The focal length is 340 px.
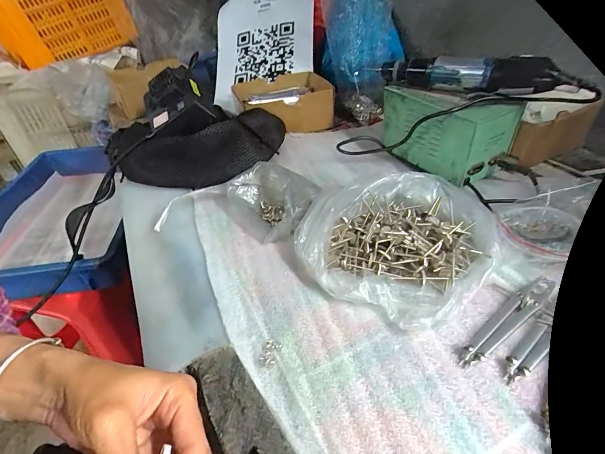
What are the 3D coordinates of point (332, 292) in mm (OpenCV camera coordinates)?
(28, 61, 322)

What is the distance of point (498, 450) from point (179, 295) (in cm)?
28.7

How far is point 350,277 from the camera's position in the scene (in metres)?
0.32

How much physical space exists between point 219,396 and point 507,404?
0.21 m

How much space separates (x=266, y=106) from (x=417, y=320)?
1.350 ft

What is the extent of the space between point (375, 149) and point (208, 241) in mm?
275

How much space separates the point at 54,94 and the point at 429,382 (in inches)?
48.35

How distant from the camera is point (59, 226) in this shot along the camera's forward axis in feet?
2.29

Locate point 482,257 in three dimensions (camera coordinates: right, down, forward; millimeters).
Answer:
(167, 28, 319)

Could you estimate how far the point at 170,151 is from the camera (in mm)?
492

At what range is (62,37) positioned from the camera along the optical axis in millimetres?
1018

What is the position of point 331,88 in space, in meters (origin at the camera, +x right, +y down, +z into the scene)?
(0.049, -0.236, 0.584)

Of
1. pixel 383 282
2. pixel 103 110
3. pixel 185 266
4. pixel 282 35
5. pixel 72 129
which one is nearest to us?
pixel 383 282

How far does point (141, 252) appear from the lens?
1.317 ft

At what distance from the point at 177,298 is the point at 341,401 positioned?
0.604 ft

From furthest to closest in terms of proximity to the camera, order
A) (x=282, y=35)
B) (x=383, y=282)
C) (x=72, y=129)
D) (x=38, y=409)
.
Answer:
1. (x=72, y=129)
2. (x=282, y=35)
3. (x=383, y=282)
4. (x=38, y=409)

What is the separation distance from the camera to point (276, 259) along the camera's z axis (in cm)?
37.2

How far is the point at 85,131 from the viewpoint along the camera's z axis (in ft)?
3.61

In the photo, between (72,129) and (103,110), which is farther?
(72,129)

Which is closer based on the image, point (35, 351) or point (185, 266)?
point (35, 351)

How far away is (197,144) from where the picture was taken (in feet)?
1.53

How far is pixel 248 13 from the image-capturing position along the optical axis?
2.451ft

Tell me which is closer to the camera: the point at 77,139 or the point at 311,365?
the point at 311,365
